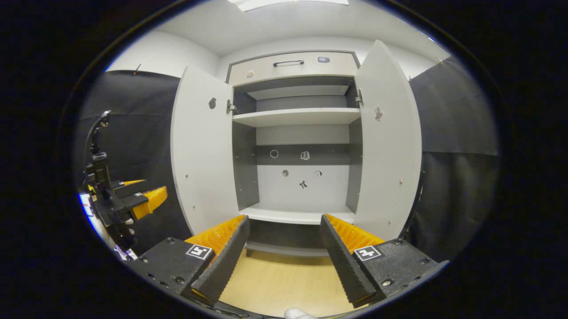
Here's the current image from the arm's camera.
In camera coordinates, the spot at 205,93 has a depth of 9 inches.
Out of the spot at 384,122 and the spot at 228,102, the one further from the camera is the spot at 228,102.
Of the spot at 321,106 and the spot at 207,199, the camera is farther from the spot at 321,106.
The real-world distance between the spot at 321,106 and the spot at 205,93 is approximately 16 inches.
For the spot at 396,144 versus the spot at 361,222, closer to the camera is the spot at 396,144.
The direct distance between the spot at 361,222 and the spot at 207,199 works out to 14 inches.
